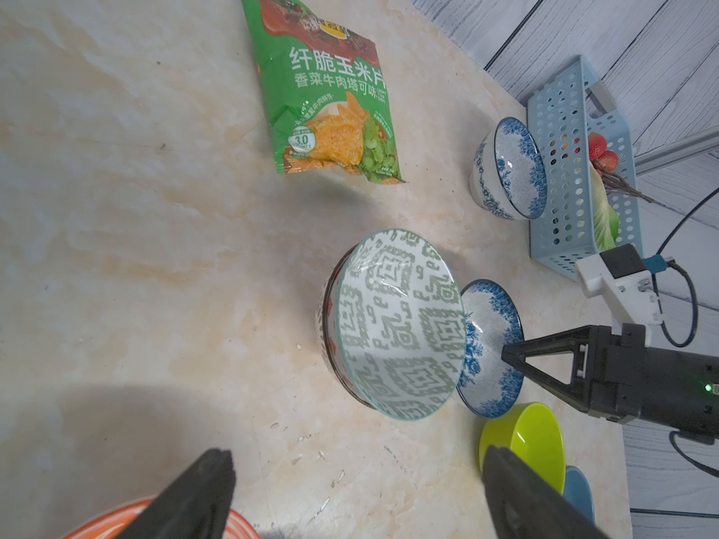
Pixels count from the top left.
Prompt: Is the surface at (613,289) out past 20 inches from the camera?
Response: No.

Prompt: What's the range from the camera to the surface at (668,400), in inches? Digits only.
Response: 8.8

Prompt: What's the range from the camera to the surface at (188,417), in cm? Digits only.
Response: 17.9

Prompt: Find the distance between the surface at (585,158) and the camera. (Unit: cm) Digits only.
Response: 43.3

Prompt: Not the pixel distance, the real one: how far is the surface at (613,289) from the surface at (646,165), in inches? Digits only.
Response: 22.3

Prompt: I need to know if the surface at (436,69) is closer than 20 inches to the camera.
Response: Yes.

